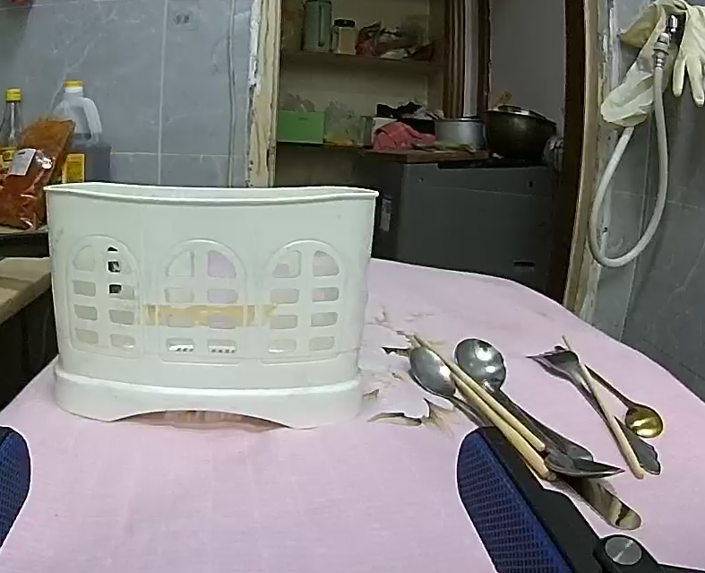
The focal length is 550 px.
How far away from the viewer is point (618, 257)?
3.365ft

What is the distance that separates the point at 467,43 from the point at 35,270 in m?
2.02

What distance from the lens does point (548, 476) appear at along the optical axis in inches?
10.59

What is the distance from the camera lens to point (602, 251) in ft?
3.66

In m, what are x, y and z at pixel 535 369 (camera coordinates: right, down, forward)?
(0.146, 0.064, 0.415)

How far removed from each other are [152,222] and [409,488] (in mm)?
180

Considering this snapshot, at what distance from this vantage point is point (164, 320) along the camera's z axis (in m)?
0.27

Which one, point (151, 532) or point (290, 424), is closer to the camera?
point (151, 532)

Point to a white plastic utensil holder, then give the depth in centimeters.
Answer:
[209, 303], 27.2 centimeters

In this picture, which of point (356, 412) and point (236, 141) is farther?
point (236, 141)

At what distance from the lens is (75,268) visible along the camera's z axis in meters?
0.26

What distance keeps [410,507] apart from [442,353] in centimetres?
21.0

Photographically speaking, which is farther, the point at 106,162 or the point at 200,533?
the point at 106,162

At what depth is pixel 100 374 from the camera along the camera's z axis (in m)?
0.28

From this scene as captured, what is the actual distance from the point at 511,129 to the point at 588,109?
1.369ft

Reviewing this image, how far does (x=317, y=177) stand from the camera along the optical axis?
2266mm

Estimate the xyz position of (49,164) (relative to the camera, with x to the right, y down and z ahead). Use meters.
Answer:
(-0.484, -0.201, 0.779)

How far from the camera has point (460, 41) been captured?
2093 millimetres
